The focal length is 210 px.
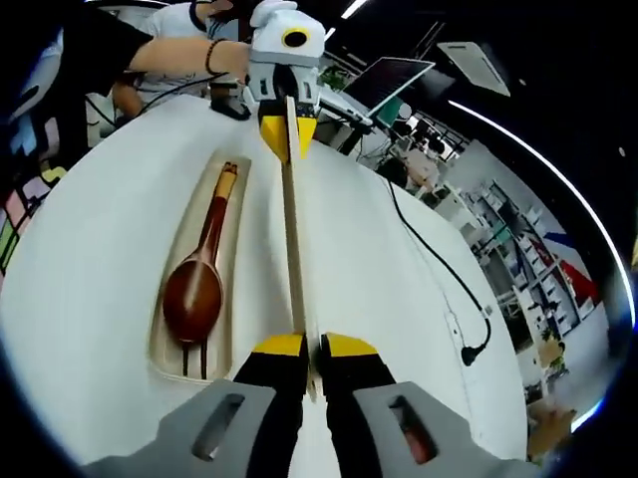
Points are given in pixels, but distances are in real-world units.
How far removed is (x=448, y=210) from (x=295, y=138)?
10.890 ft

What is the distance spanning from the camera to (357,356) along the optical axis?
0.080 m

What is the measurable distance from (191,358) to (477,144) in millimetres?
6021

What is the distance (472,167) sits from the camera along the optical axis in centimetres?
391.1

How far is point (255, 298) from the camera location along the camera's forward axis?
158 millimetres

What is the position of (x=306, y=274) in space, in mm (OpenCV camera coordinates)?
(-5, 21, 123)

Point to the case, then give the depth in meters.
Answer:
(159, 344), 0.093 meters

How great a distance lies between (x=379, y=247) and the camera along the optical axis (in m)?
0.315

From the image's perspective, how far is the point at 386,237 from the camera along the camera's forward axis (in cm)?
35.1

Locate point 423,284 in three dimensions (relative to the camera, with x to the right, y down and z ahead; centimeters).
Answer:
(18.3, 7.9, 32.0)

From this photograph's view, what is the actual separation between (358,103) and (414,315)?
533 mm

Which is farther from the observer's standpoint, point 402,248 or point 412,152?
point 412,152

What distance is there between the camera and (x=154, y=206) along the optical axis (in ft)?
0.497

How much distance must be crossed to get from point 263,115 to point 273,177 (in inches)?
4.72

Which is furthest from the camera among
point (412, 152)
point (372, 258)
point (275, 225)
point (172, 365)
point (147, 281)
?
point (412, 152)

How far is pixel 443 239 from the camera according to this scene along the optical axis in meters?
0.565

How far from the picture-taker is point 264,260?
188mm

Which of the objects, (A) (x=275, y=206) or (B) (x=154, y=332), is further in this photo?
(A) (x=275, y=206)
